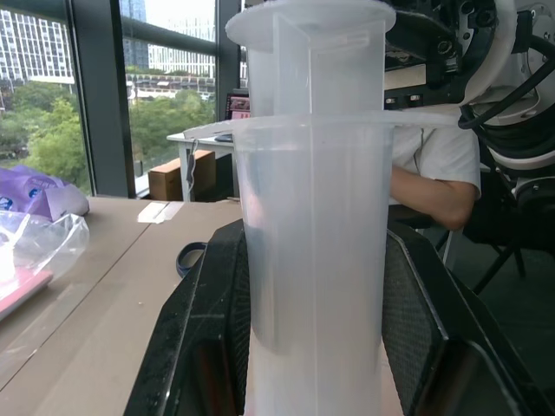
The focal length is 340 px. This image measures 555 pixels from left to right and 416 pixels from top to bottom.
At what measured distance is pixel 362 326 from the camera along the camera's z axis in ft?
0.267

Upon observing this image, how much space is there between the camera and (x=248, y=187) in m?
0.079

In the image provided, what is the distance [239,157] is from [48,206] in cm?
46.2

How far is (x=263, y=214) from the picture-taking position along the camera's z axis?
77 millimetres

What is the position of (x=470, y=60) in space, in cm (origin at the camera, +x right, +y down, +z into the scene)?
(9.3, -7.2, 16.2)

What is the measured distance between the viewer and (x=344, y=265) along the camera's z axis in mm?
75

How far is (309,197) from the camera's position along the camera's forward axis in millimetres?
71

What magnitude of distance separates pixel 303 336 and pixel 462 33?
0.159 metres

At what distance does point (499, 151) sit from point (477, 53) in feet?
0.452

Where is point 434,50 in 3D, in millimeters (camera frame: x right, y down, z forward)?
(72, -73, 155)

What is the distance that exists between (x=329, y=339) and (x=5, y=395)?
296 millimetres

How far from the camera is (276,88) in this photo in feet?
0.250

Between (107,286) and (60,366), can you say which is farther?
(107,286)

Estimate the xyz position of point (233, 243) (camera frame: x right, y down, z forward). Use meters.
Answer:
(-0.011, 0.008, 0.082)

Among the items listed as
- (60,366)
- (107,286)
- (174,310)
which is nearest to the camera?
(174,310)

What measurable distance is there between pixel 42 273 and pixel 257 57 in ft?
1.334

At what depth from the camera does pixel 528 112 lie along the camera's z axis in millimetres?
230

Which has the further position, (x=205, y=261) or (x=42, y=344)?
(x=42, y=344)

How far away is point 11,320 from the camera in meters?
0.330

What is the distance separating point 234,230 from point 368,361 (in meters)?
0.048

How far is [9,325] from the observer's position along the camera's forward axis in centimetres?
32.3

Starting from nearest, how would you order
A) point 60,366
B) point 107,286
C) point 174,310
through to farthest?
point 174,310 → point 60,366 → point 107,286

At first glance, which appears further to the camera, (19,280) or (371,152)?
(19,280)
